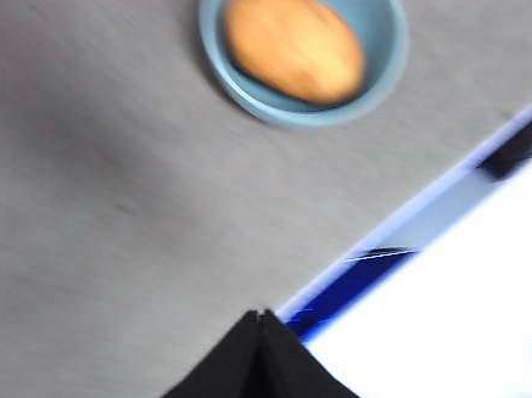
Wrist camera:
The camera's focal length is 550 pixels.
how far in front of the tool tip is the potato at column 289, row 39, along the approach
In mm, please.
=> around 243 millimeters
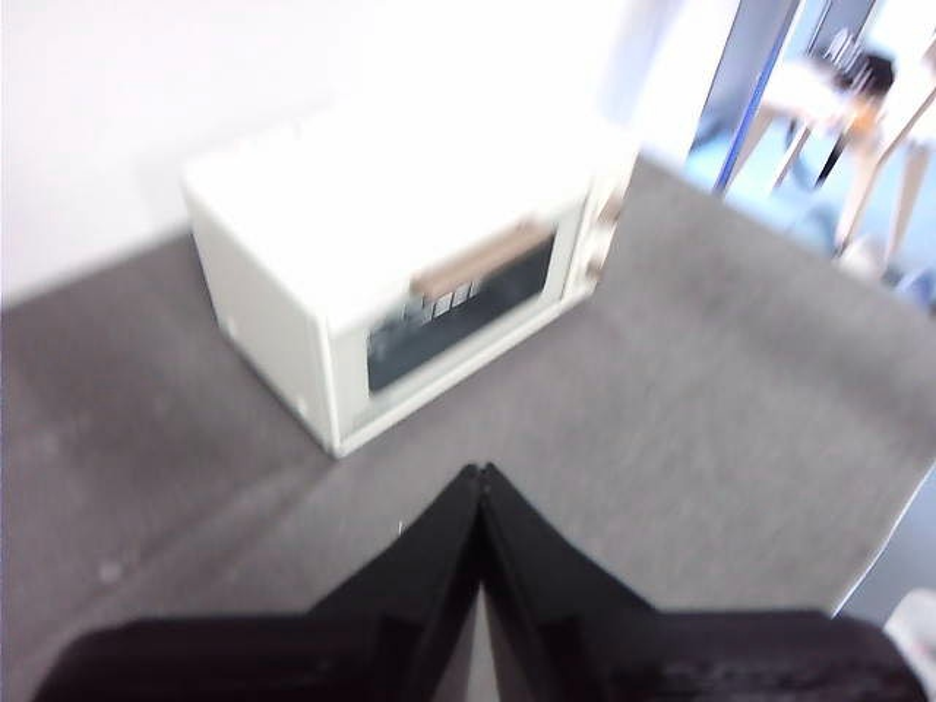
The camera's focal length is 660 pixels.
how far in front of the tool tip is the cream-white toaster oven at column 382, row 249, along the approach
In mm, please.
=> around 401 millimeters
